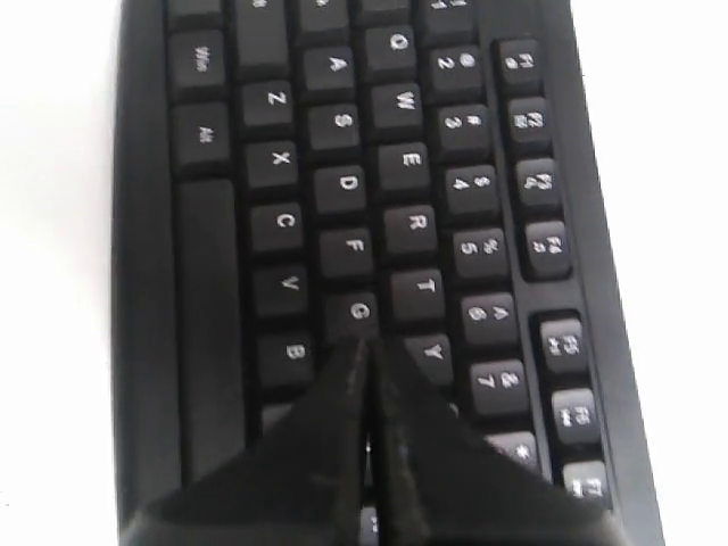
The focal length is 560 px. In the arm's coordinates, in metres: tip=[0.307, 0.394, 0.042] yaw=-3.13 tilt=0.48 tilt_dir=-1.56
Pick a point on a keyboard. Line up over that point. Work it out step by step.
Keyboard: at (342, 167)
Going straight down, the gripper lands at: (365, 387)
Gap right in the picture ≈ -0.007 m
Gap up in the picture ≈ 0.064 m
Picture right, in the arm's axes = (cos(yaw), sin(yaw)) = (cos(-3.13), sin(-3.13)) = (-1.000, -0.012)
Picture up, in the arm's axes = (-sin(yaw), cos(yaw)) = (0.012, -1.000)
Move = gap right × picture right + gap up × picture up = -0.007 × (-1.000, -0.012) + 0.064 × (0.012, -1.000) = (0.008, -0.064) m
New position = tip + move = (0.307, 0.394) + (0.008, -0.064) = (0.315, 0.330) m
Distance to move = √(0.008² + (-0.064)²) = 0.064 m
Lined up to begin with (within 0.02 m)? 0.064 ≥ 0.02, so no
